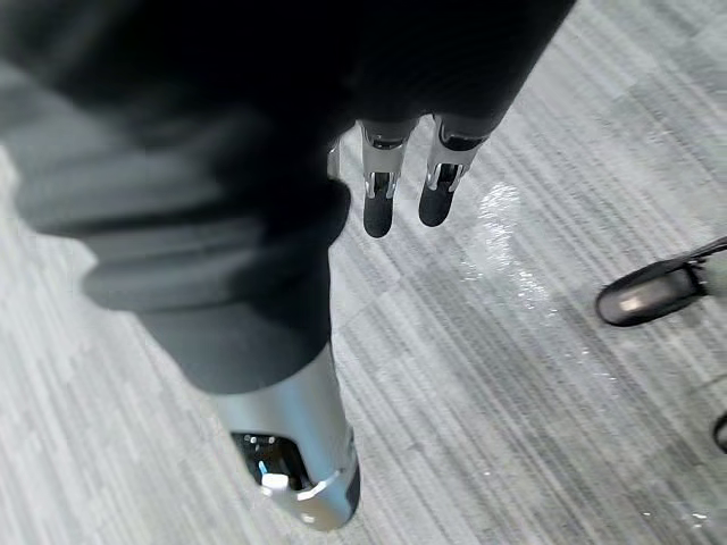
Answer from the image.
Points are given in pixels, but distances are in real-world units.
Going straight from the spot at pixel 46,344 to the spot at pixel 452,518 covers 53 inches.
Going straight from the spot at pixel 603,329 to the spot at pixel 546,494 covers 11 inches.
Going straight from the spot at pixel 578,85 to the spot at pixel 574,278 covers 11 inches.
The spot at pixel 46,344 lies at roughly 46 inches from the camera.
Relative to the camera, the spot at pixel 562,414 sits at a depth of 20 inches.
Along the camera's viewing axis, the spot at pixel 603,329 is 20 inches out.
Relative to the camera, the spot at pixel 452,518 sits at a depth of 23 inches.
